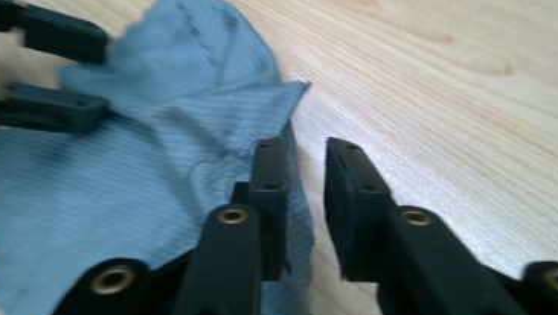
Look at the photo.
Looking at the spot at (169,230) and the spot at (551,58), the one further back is the spot at (551,58).
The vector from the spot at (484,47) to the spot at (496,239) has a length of 102 mm.
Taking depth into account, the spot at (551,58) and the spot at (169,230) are 201 mm apart.
